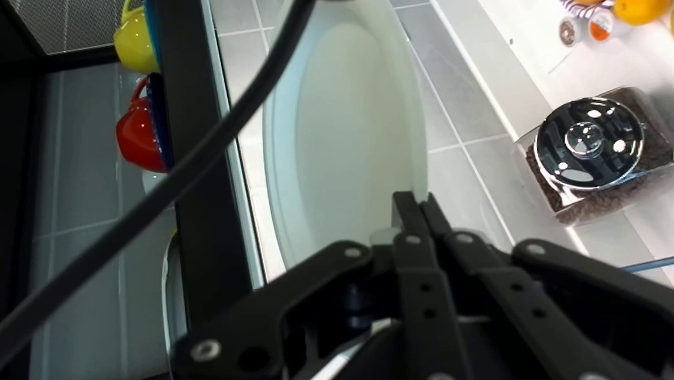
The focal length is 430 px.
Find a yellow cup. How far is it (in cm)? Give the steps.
Pixel: (134, 48)
Edges: (125, 0), (139, 72)
Size in the image = sqrt((139 - 125)^2 + (72 - 0)^2) = 73 px
Real size: about 10.4 cm
Distance = focal length * real size / size in the image = 430 * 10.4 / 73 = 61.3 cm
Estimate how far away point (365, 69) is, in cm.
20.8
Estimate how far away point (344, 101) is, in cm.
22.2
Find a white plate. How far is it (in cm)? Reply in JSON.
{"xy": [344, 120], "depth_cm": 22.5}
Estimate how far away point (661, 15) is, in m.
0.60
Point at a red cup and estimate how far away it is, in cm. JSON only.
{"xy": [136, 140], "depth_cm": 49.0}
